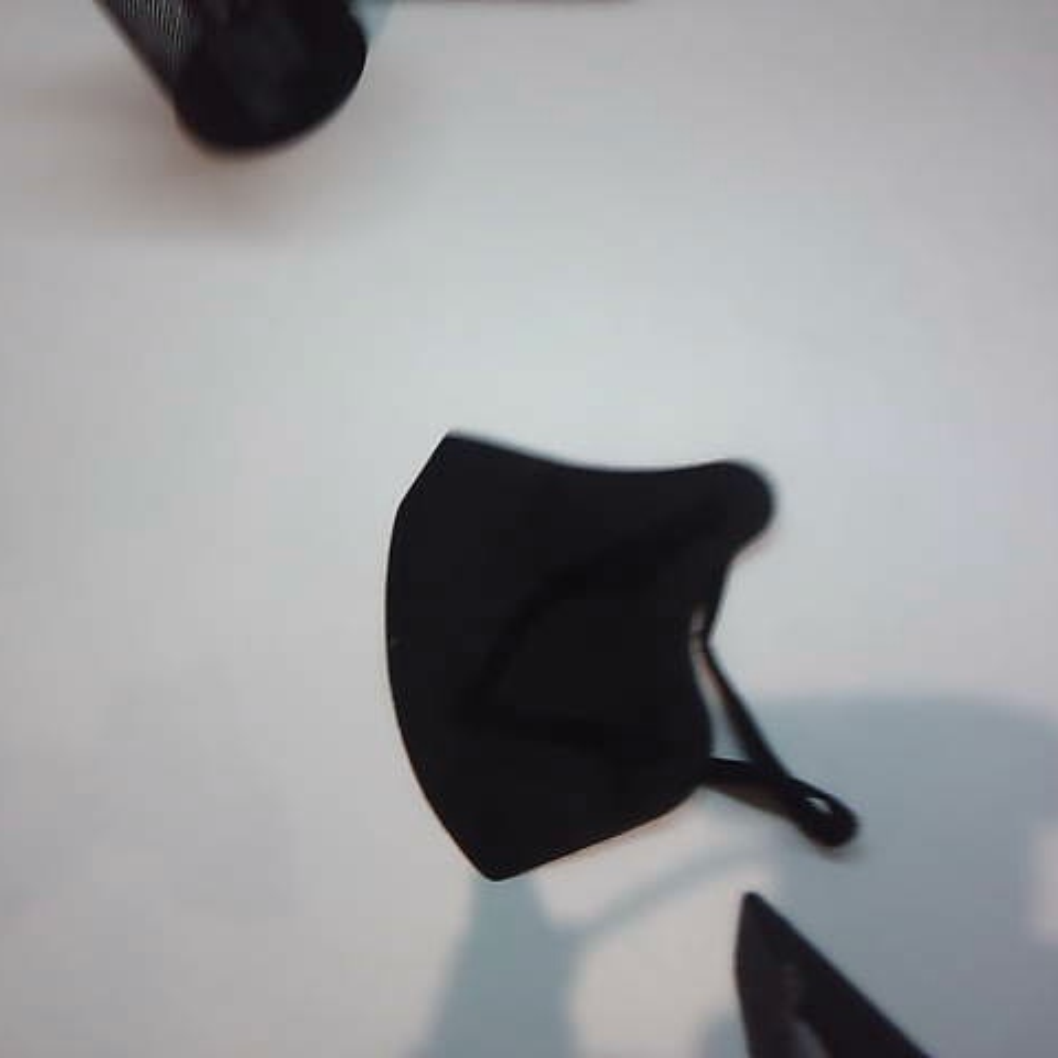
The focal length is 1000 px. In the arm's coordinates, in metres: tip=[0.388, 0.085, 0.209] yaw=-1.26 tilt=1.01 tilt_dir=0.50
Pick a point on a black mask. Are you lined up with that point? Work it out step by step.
Black mask: pixel (554, 589)
Spot straight below the gripper: (596, 967)
Error right in the picture ≈ -0.006 m
Error up in the picture ≈ 0.096 m
Picture right, in the arm's axes = (cos(yaw), sin(yaw)) = (cos(-1.26), sin(-1.26)) = (0.306, -0.952)
Picture up, in the arm's axes = (-sin(yaw), cos(yaw)) = (0.952, 0.306)
Move = error right * picture right + error up * picture up = -0.006 * (0.306, -0.952) + 0.096 * (0.952, 0.306) = (0.090, 0.035) m
Goal = tip + move = (0.388, 0.085) + (0.090, 0.035) = (0.478, 0.120) m
Length of the move = sqrt(0.090^2 + 0.035^2) = 0.097 m
Lined up (within 0.02 m)? 0.097 >= 0.02, so no
